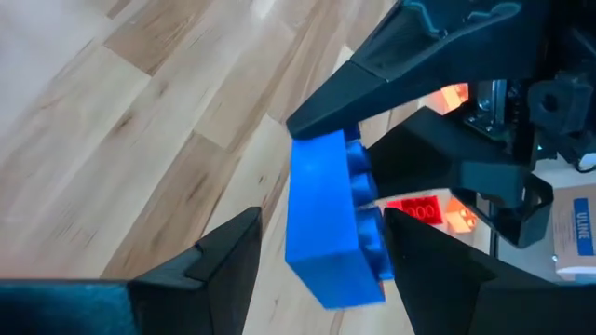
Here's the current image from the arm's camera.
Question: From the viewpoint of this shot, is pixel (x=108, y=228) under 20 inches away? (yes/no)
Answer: Yes.

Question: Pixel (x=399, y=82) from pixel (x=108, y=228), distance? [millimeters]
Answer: 188 millimeters.

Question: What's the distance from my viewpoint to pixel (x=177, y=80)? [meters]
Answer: 0.234 meters.

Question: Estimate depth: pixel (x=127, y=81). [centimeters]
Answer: 21.4 centimeters.

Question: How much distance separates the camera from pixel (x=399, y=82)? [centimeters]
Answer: 10.0 centimeters.

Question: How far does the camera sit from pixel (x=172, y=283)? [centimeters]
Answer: 5.6 centimeters.

